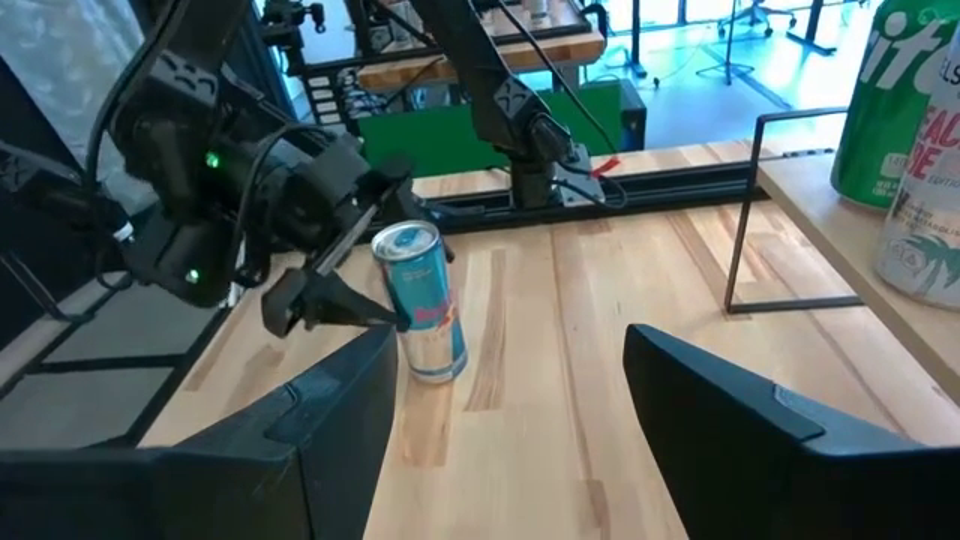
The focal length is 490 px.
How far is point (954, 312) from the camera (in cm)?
21.1
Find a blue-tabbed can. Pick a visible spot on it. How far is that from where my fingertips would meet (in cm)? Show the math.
Where the fingertips would meet: at (524, 354), depth ~ 10.9 cm
Blue-tabbed can: at (408, 246), depth ~ 34.6 cm
Forward = object depth - fingertip depth = 34.6 - 10.9 = 23.7 cm
Right of the fingertips ~ -5.9 cm
Down from the fingertips ~ -3.6 cm
Distance = sqrt(forward**2 + right**2 + down**2) = sqrt(23.7**2 + (-5.9)**2 + (-3.6)**2) = 24.7 cm
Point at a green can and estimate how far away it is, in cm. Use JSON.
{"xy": [915, 23], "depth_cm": 22.4}
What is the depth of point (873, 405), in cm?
34.2
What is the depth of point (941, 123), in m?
0.19
